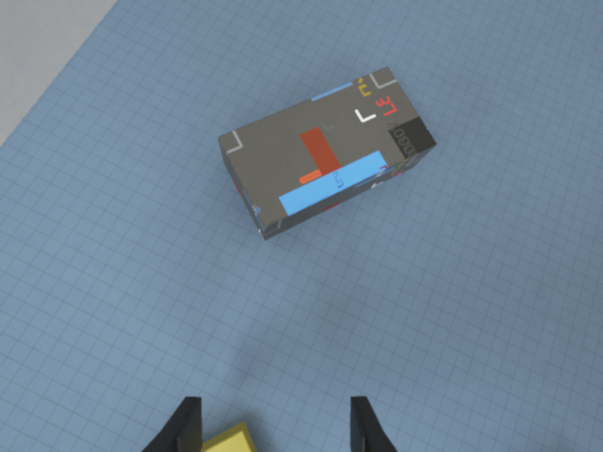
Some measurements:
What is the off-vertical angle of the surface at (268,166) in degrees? 90 degrees
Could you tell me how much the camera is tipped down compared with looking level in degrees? 75 degrees
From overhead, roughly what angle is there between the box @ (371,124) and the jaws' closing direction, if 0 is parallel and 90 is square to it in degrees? 28 degrees
